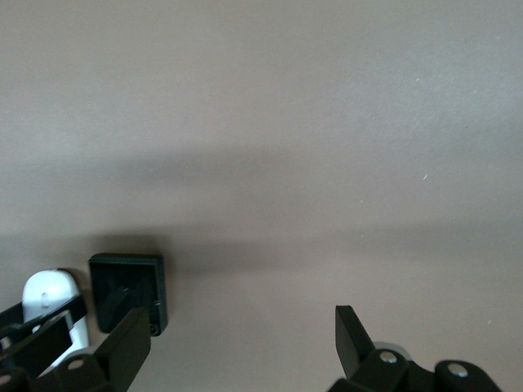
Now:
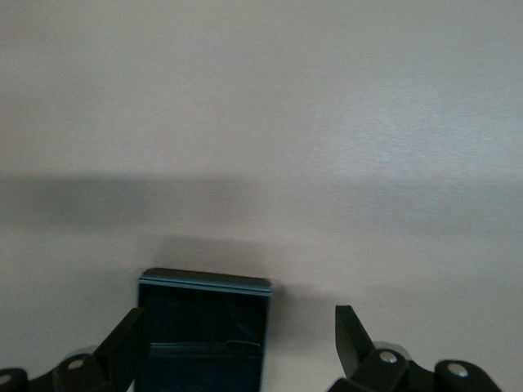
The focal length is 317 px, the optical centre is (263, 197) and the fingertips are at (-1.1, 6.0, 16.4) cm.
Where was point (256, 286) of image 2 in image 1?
[152, 259]
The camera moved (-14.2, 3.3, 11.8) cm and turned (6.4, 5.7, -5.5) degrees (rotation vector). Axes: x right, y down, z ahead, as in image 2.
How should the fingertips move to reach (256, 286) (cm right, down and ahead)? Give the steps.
Match in image 1: (152, 259)
Lens distortion: small
With the camera's turn undone = (152, 259) rotated by (-6.4, -5.7, 5.5) degrees = (104, 287)
Shift in x = 104 - 256 = -152 px
Pixels from centre = 104 - 263 = -159 px
Depth = (focal length * move right - pixels from centre * move ahead) / shift = (317 * (-14.2) - (-159) * 11.8) / (-152) = (-4501.4 - (-1876.2)) / (-152) = -2625.2 / (-152) = 17.3 cm
Right of the camera = (x - centre x) * depth / focal length = (256 - 263) * 17.3 / 317 = -0.4 cm
Down from the camera = (y - centre y) * depth / focal length = (286 - 197) * 17.3 / 317 = 4.9 cm
From the fingertips = (right, down, depth) - fingertips = (-0.4, 4.9, 17.3) - (-1.1, 6.0, 16.4) = (0.7, -1.1, 0.9) cm
Would the fingertips close on that exact spot? maybe
